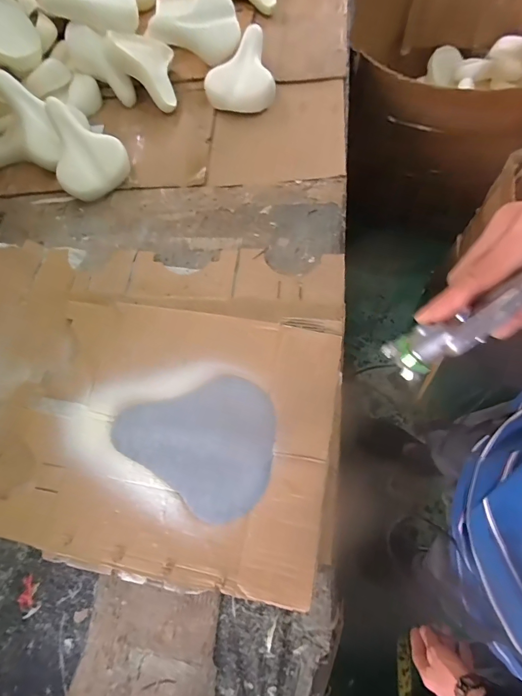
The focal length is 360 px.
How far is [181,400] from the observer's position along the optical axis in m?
0.69

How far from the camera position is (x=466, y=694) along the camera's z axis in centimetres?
44.9

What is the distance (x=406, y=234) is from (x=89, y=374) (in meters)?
1.45

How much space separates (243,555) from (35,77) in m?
1.42

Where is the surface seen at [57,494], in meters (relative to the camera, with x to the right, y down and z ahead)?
(-0.385, 0.278, 0.671)

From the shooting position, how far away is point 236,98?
1.07m

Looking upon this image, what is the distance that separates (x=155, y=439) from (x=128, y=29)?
4.109ft

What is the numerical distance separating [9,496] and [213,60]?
1328 mm

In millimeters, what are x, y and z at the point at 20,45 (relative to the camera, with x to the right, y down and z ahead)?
(-688, -864, 1042)

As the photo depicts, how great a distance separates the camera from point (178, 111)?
1.09m

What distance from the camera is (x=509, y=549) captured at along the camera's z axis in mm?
345

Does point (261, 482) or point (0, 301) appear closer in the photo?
point (261, 482)

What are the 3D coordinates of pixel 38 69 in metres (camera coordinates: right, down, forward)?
(-0.669, -0.834, 1.095)

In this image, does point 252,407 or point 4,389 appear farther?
point 4,389

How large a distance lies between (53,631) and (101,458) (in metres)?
0.28

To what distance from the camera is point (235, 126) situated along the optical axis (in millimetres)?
1024

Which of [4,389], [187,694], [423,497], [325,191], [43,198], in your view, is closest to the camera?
[187,694]

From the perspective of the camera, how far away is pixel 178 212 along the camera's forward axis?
934mm

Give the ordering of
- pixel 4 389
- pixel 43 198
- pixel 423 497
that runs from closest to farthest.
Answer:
pixel 4 389 < pixel 43 198 < pixel 423 497

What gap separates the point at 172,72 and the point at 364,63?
59.4 centimetres

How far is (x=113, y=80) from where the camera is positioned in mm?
1114

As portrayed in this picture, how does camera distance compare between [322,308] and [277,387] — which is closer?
[277,387]

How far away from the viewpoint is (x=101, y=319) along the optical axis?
30.97 inches
